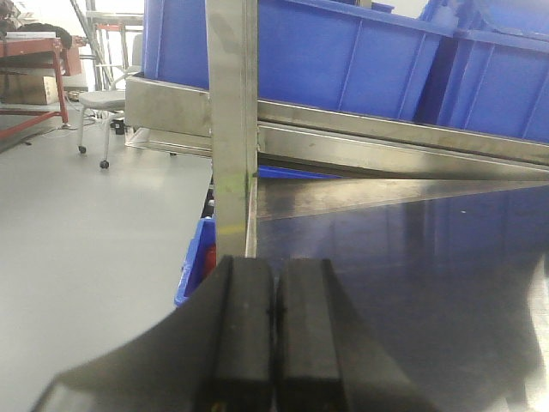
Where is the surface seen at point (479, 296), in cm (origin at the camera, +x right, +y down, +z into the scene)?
(17.5, 8.9, 34.5)

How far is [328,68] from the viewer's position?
0.657 meters

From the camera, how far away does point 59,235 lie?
1.838 meters

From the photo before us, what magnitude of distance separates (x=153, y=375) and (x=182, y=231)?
1.910 meters

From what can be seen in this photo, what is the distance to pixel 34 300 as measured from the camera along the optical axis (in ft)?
4.627

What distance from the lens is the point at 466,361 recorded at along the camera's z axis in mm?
295

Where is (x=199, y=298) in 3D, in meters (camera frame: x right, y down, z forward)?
(-0.014, 0.025, 0.095)

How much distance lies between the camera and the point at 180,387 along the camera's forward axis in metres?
0.062

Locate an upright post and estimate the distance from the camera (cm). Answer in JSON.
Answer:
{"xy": [232, 129], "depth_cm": 58.1}

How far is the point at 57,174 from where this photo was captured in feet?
8.313

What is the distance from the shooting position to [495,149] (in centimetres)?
65.7

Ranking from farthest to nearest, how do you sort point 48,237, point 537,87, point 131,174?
1. point 131,174
2. point 48,237
3. point 537,87

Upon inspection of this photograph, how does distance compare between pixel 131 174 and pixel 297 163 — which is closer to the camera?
pixel 297 163

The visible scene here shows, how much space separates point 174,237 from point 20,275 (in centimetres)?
60.0

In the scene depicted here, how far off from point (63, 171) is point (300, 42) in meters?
2.323

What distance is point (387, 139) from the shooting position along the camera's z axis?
64.1 cm

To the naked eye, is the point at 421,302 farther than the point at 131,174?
No

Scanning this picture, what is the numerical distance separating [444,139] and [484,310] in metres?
0.369
